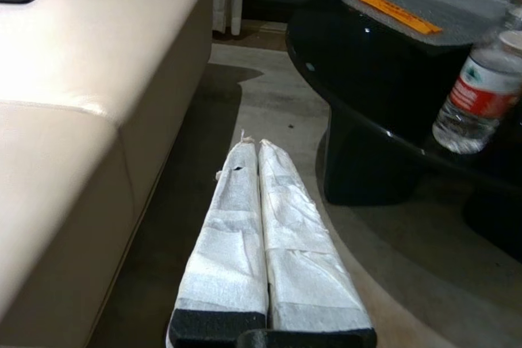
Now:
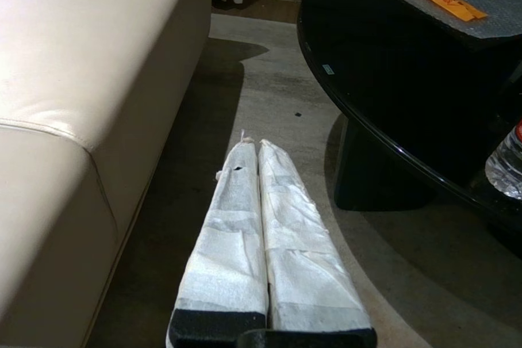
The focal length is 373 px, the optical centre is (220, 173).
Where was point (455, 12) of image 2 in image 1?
[415, 27]
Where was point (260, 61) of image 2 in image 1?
[256, 82]
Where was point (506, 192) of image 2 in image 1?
[450, 147]
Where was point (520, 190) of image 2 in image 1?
[460, 144]
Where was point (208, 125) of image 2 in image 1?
[210, 135]
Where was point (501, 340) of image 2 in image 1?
[476, 311]
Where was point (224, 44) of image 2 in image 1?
[223, 69]
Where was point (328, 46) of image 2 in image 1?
[311, 51]
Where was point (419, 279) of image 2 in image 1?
[402, 261]
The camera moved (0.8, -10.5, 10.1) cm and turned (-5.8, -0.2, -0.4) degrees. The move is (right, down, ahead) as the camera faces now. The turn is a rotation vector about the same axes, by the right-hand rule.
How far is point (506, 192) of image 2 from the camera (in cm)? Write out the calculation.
Same point in image 1: (450, 147)
Lens distortion: small
With the camera's turn undone = (450, 147) rotated by (5.8, 0.2, 0.4) degrees = (455, 110)
Shift in y = 110 − 192 = -82 px
Pixels from centre = 110 − 173 = -63 px
Depth = (focal length × move down − pixels from centre × move ahead) / shift = (373 × (-10.5) − (-63) × 10.1) / (-82) = (-3916.5 − (-636.3)) / (-82) = -3280.2 / (-82) = 40.0 cm
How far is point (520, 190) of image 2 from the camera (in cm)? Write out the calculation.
Same point in image 1: (460, 144)
Lens distortion: small
With the camera's turn undone = (460, 144) rotated by (5.8, 0.2, 0.4) degrees = (465, 107)
Shift in y = 107 − 190 = -83 px
Pixels from centre = 107 − 173 = -66 px
Depth = (focal length × move down − pixels from centre × move ahead) / shift = (373 × (-10.5) − (-66) × 10.1) / (-83) = (-3916.5 − (-666.6)) / (-83) = -3249.9 / (-83) = 39.2 cm
